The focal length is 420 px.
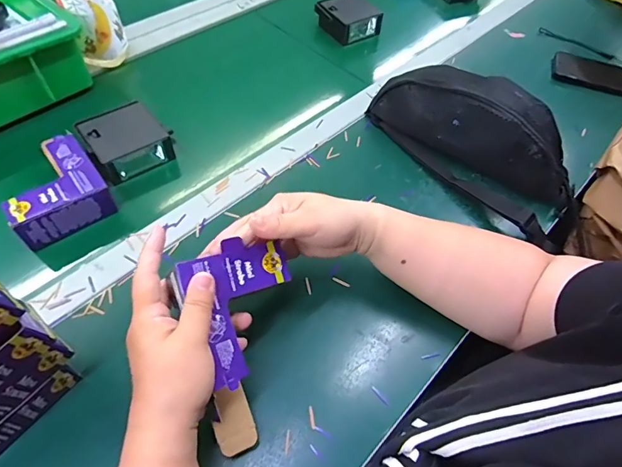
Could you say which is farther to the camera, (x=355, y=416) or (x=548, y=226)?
(x=548, y=226)

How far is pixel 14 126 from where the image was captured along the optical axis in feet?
1.90

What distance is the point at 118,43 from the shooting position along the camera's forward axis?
634 mm

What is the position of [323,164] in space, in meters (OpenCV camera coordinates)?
(0.018, -0.092, 0.553)

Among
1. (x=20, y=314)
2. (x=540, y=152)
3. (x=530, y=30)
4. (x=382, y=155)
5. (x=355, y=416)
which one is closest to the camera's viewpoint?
(x=20, y=314)

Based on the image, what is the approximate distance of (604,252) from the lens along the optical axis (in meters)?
0.49

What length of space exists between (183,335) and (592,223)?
484 millimetres

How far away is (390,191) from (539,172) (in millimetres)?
187

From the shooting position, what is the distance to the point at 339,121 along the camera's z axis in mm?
603

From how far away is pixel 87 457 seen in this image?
0.38 m

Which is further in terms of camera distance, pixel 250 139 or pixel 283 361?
pixel 250 139

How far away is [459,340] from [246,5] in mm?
704

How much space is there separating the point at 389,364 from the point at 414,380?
0.03 meters

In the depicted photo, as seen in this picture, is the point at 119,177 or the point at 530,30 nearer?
the point at 119,177

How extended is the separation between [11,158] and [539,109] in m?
0.71

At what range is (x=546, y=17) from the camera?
2.466 feet

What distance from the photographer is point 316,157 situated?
0.56 meters

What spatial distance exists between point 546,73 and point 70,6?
0.74 m

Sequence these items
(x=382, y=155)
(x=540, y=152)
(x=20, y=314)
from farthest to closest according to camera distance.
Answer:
1. (x=382, y=155)
2. (x=540, y=152)
3. (x=20, y=314)

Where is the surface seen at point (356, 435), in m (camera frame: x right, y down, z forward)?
(0.042, 0.183, 0.379)

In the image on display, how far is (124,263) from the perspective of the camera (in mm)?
464

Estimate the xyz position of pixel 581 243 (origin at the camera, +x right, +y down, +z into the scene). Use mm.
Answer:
(348, 13, 515)

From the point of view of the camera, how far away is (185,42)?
2.262 feet
